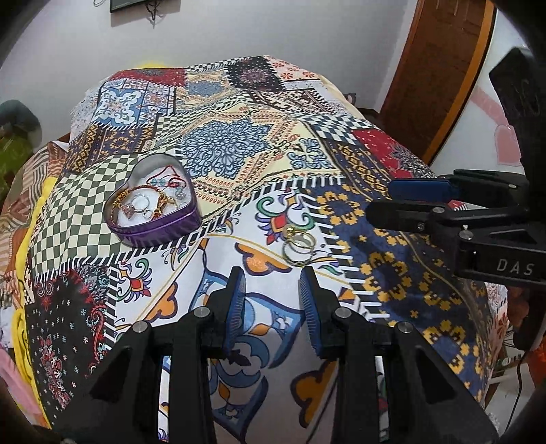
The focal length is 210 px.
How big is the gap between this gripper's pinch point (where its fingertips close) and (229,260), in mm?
33

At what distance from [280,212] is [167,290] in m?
0.11

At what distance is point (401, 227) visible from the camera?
10.7 centimetres

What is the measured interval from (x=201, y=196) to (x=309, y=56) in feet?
5.19

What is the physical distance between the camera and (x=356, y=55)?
1.26 m

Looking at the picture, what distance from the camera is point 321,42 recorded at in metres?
1.11

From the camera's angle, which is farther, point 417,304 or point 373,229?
point 373,229

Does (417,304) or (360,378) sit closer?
(360,378)

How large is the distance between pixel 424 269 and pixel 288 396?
135 millimetres

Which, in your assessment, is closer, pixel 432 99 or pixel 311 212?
pixel 311 212

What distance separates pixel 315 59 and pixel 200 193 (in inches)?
63.41

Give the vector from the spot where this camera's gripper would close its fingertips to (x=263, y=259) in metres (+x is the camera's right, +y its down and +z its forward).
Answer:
(-0.006, -0.008, 0.010)

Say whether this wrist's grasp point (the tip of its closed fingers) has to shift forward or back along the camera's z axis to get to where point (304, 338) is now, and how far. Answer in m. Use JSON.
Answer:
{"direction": "back", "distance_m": 0.024}

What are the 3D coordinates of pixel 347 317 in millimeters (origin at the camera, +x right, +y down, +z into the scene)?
(29, 39, 74)

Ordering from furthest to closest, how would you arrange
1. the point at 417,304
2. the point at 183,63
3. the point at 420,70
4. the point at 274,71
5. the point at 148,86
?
the point at 420,70, the point at 183,63, the point at 274,71, the point at 148,86, the point at 417,304

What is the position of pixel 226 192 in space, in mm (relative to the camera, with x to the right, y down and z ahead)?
(-49, -29, 213)

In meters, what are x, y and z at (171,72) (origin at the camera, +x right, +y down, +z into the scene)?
(-0.338, -0.486, 0.503)

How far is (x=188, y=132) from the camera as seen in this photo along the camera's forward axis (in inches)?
10.86

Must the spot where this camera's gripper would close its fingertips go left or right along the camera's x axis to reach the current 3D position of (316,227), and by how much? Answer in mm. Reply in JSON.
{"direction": "right", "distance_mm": 33}

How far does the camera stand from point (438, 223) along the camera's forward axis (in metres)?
0.08

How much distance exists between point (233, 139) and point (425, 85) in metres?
1.93

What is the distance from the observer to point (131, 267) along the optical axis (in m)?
0.16

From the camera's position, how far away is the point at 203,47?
898 millimetres

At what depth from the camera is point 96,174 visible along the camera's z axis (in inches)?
8.30

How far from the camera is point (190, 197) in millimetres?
176

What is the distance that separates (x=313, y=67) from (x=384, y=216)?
1.67 metres

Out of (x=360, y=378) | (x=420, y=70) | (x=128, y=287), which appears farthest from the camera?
(x=420, y=70)
